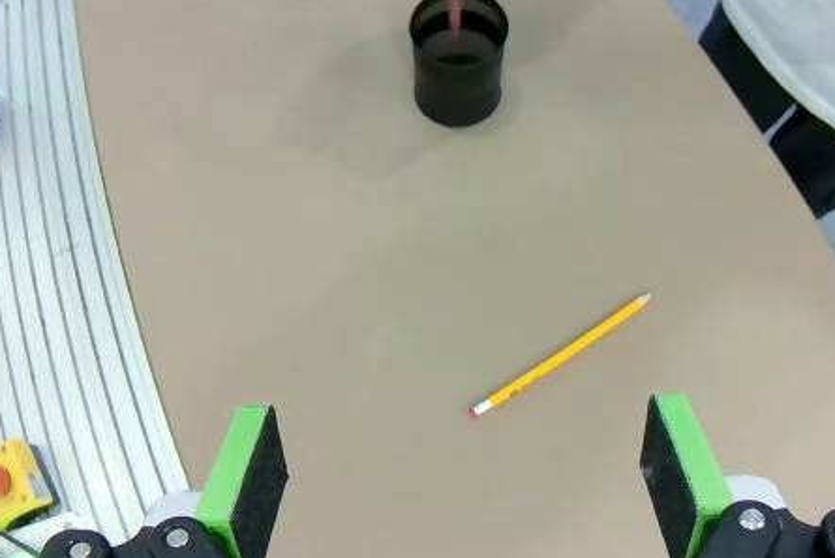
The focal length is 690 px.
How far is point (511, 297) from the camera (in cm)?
56.3
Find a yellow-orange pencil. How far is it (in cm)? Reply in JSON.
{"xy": [637, 305], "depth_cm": 55.5}
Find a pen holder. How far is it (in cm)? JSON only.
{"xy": [458, 66], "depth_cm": 53.8}
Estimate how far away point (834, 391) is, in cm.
52.9
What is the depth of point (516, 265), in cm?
57.4
